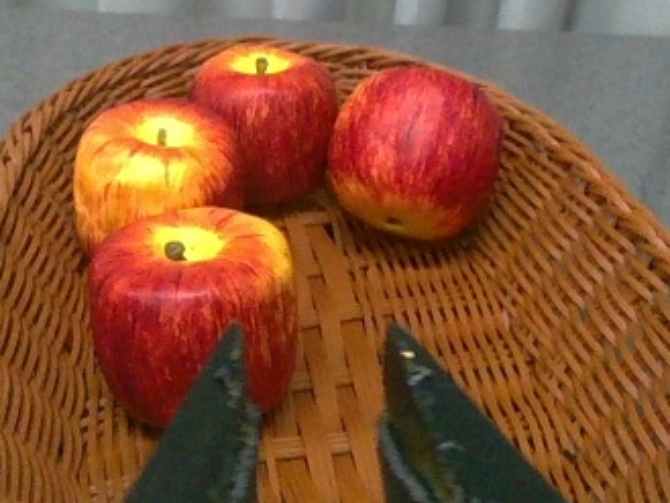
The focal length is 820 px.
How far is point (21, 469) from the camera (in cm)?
21.8
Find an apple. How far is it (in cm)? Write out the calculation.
Position in the image: (182, 273)
Opposite edges: (93, 329), (297, 300)
Span in pixels = sqrt((297 - 93)**2 + (329 - 300)**2) = 206 px
Real span ~ 6.3 cm
Distance = focal length * real span / span in pixels = 820 * 6.3 / 206 = 25.1 cm
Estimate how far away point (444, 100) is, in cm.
31.8
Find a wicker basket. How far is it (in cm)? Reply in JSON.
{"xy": [573, 316], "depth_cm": 29.3}
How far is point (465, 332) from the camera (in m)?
0.315
